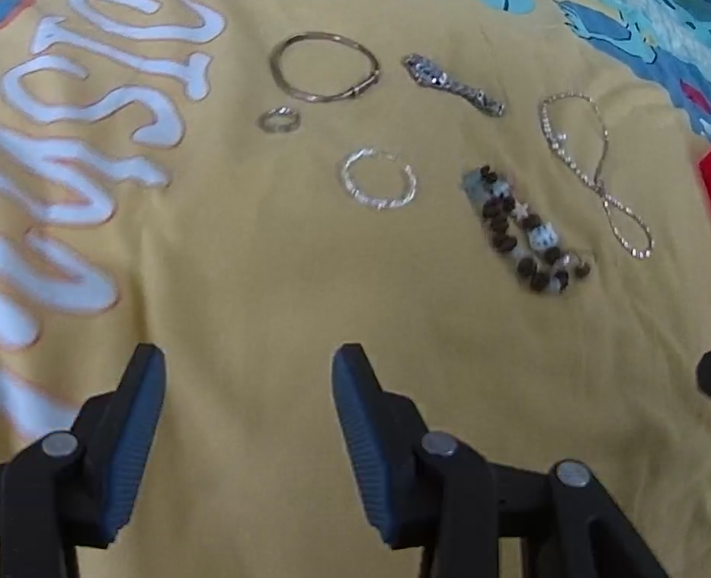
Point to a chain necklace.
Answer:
[596, 170]

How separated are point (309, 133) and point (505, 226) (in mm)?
114

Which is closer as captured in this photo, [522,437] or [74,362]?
[74,362]

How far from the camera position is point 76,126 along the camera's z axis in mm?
183

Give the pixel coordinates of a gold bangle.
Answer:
[324,67]

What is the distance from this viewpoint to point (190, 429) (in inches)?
5.81

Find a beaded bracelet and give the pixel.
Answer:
(522, 230)

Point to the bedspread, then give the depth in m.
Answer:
(179,253), 0.175 m

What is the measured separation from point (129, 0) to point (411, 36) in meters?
0.198

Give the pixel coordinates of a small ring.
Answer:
(280, 119)

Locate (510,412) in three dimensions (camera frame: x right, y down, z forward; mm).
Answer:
(69, 54, 192)

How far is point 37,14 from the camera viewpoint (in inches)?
8.22

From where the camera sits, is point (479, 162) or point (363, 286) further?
point (479, 162)

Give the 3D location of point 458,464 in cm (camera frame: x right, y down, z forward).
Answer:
(2.0, 3.2, 8.0)

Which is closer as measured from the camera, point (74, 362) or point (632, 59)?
point (74, 362)

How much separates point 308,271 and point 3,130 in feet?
0.533

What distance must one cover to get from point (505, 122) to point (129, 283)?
24.6 cm

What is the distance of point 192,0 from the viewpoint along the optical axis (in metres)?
0.252

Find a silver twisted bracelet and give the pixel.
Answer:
[377, 178]

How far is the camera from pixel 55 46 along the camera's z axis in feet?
0.659

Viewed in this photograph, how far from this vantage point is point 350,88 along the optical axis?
0.854ft

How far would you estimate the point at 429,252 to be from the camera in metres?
0.218

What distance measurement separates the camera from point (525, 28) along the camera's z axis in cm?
35.8
